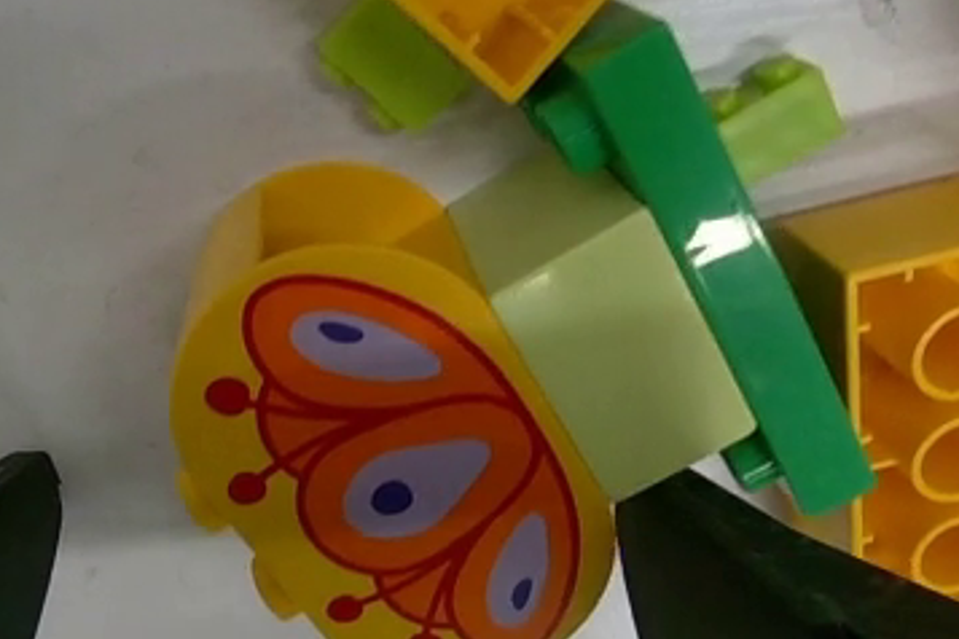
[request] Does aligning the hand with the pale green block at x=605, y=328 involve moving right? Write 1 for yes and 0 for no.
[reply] 1
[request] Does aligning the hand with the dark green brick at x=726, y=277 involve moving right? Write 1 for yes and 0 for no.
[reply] 1
